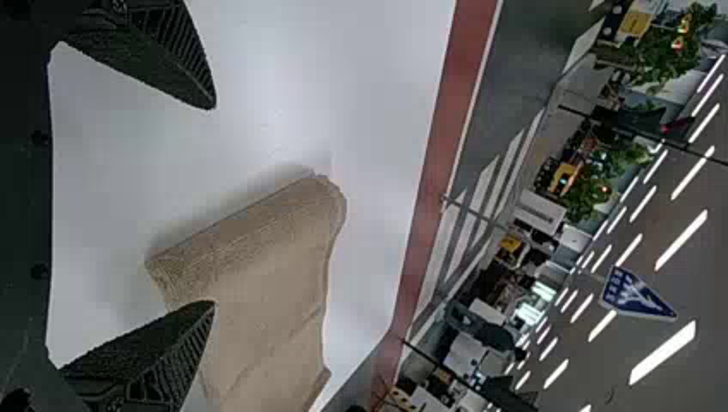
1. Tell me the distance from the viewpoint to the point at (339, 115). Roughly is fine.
Its depth is about 14 inches.
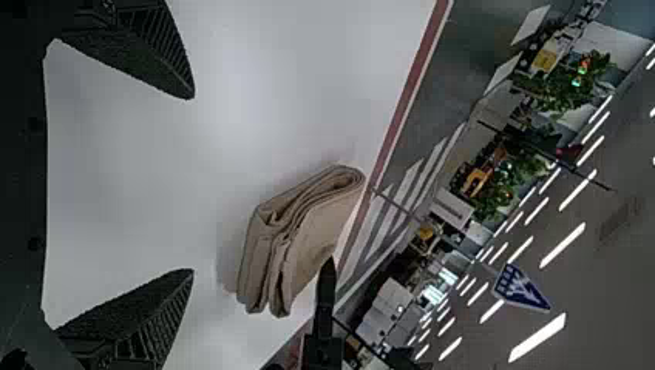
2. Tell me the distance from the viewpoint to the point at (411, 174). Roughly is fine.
Its depth is about 184 inches.
